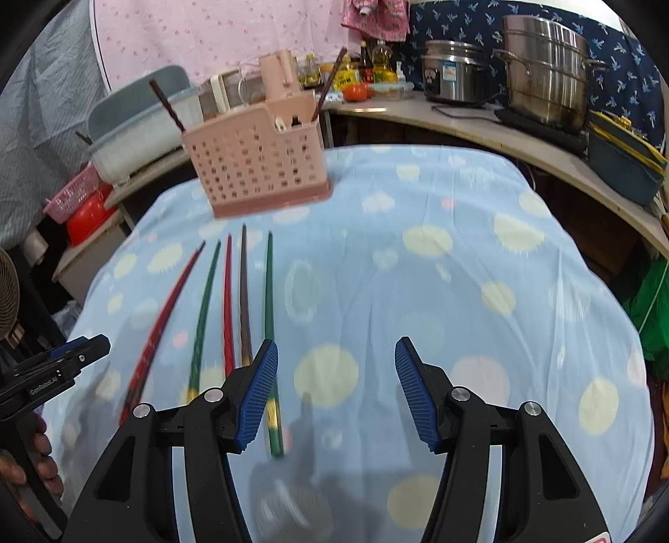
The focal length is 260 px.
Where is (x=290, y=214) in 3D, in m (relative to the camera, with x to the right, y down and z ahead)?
(-0.060, -0.086, 0.326)

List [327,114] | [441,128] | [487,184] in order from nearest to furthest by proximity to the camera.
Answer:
[487,184]
[441,128]
[327,114]

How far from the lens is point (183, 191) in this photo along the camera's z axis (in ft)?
1.499

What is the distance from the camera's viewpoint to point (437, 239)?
0.809 ft

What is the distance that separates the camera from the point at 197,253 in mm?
304

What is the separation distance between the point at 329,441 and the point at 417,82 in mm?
1513

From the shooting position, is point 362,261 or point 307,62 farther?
point 307,62

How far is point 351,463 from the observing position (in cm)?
12.8

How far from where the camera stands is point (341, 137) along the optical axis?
926 mm

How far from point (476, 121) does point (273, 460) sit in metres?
0.794

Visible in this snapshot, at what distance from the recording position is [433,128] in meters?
0.518

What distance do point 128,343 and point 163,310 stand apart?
0.203 ft

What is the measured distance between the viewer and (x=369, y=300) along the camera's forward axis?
21.2 centimetres

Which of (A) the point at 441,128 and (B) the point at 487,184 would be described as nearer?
(B) the point at 487,184

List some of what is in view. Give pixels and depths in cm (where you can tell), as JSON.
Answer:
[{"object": "kettle", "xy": [278, 73], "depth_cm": 72.7}, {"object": "steel steamer pot", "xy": [543, 68]}, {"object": "rice cooker", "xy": [453, 71]}]

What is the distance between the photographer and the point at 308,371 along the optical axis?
17.8 cm

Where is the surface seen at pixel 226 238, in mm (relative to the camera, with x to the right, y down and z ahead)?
(-142, -55, 314)

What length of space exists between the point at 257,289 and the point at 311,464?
0.540 ft
